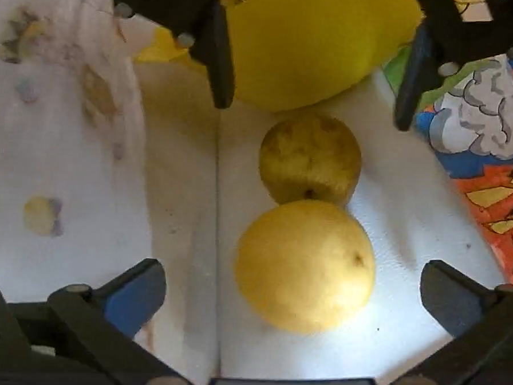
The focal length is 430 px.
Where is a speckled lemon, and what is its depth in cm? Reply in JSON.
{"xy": [305, 266], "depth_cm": 14.8}
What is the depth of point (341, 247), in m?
0.151
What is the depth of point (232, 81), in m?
0.173
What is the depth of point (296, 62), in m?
0.230
